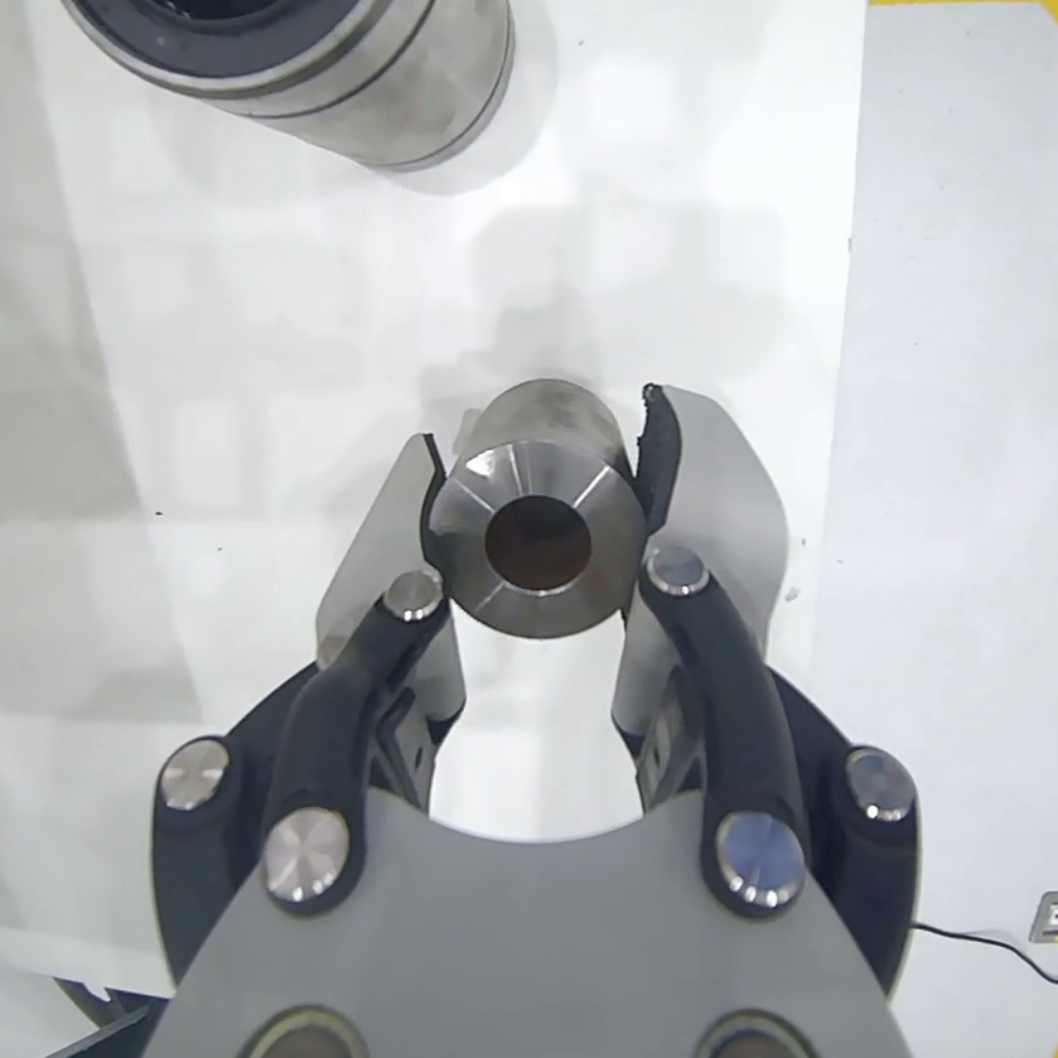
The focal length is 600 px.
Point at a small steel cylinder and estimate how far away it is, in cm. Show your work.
Pixel: (540, 544)
Opposite edges: (434, 540), (631, 485)
Span in pixels = √((631 − 434)² + (540 − 485)²) = 205 px
Real span ≈ 3.4 cm
Distance = focal length × real span ÷ span in pixels = 600 × 3.4 ÷ 205 = 10.0 cm
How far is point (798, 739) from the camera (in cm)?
7.7
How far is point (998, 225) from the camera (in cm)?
64.0
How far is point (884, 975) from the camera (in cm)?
5.7
